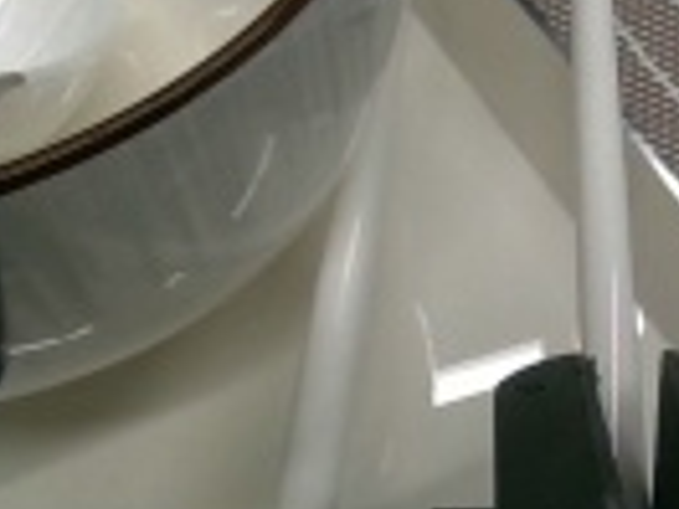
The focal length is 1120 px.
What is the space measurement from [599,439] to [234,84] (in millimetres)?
45

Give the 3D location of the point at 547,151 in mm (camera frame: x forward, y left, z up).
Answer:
(172, -32, 16)

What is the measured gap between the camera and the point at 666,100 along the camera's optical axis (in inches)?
7.25

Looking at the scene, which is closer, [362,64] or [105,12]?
[362,64]

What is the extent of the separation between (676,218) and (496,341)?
1.20 inches

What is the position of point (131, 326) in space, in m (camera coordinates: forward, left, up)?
(0.120, 0.021, -0.008)

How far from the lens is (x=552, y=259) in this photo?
165mm

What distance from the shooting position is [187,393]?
157 millimetres

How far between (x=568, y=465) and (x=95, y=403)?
9.1cm

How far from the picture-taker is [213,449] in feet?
0.499

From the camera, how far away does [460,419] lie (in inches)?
5.95

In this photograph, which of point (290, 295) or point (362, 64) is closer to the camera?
point (362, 64)

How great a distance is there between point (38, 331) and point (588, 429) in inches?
2.13

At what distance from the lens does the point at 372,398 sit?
154 millimetres

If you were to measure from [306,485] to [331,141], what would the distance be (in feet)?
0.159

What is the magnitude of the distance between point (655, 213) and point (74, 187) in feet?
0.279

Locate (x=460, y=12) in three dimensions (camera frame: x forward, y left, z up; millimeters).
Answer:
(186, -20, 39)

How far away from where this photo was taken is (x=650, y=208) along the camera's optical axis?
0.154m

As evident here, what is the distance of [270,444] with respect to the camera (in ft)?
0.497

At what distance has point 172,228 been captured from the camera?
110 millimetres
